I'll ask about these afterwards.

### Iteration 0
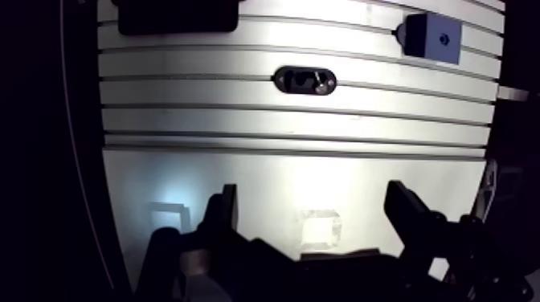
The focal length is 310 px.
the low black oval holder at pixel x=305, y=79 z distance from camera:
48.2 cm
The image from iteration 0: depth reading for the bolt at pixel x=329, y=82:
48.9 cm
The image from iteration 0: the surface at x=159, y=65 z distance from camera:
48.3 cm

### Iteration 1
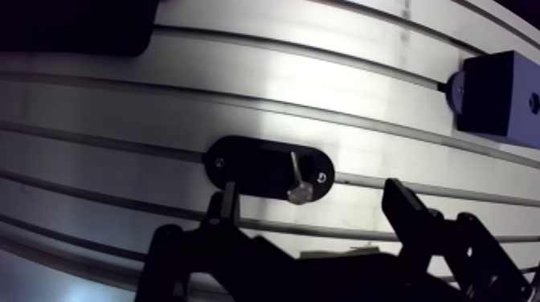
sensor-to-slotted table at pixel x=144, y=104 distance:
23.8 cm
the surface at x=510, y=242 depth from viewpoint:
28.5 cm

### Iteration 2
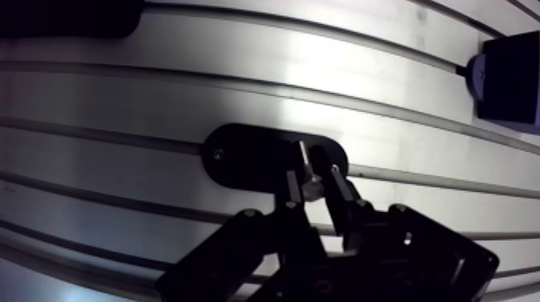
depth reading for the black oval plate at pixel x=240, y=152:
20.7 cm
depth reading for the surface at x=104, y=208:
22.1 cm

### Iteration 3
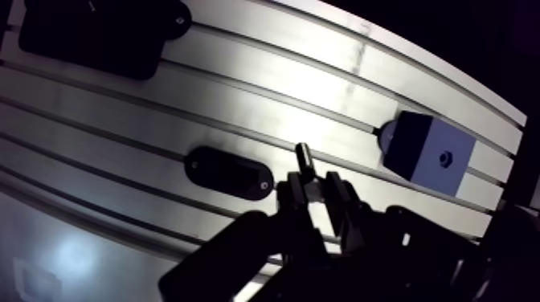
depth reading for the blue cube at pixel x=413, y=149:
30.5 cm
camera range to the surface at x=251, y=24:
32.0 cm
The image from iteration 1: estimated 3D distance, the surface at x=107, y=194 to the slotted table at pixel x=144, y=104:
8.5 cm

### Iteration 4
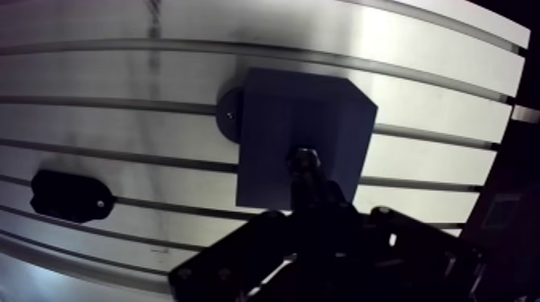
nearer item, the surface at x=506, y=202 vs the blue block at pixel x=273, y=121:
the blue block at pixel x=273, y=121
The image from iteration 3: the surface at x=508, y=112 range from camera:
36.0 cm
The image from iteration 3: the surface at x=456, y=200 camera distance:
39.2 cm
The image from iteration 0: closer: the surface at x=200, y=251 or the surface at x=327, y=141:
the surface at x=200, y=251
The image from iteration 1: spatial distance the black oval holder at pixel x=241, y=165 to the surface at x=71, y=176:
15.7 cm
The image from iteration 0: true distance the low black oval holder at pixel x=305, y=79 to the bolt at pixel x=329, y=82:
4.1 cm
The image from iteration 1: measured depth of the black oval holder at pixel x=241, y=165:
23.6 cm
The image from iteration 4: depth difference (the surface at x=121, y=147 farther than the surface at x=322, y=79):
4.6 cm
